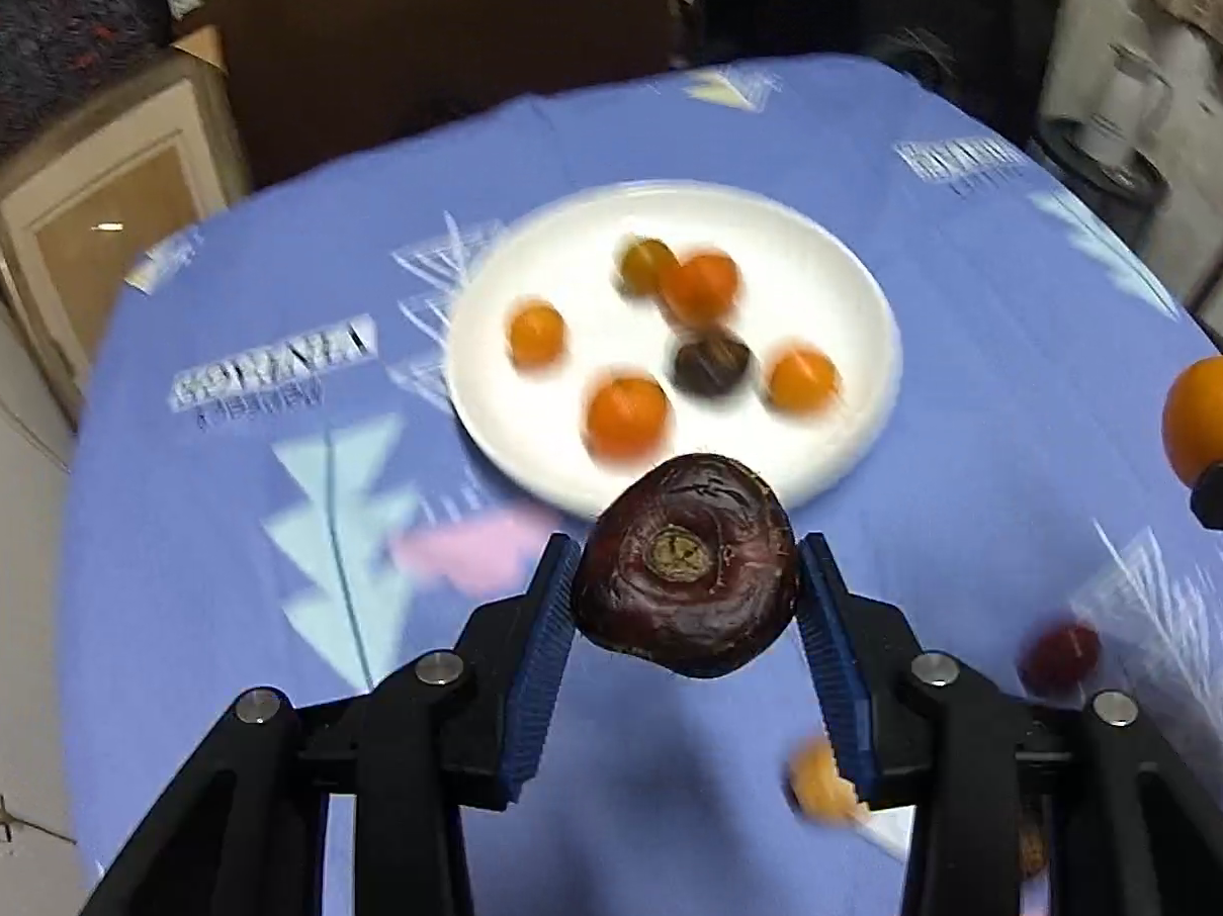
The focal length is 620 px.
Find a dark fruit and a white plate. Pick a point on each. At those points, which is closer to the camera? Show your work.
Dark fruit: pixel (690, 574), depth ≈ 10.4 cm
White plate: pixel (807, 287), depth ≈ 38.9 cm
Depths: 10.4 < 38.9
Closer: dark fruit
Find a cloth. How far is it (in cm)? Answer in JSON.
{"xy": [285, 511], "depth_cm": 29.3}
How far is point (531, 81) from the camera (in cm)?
100.6
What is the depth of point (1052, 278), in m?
0.414
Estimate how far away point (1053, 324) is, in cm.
38.9
